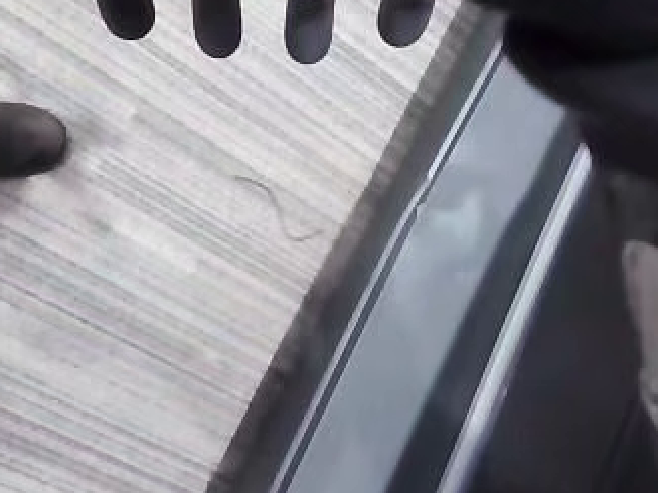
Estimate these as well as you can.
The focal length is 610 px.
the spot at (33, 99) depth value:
0.514 m
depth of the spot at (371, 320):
0.536 m
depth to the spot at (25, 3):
0.499 m
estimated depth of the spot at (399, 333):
0.548 m
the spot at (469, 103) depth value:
0.551 m
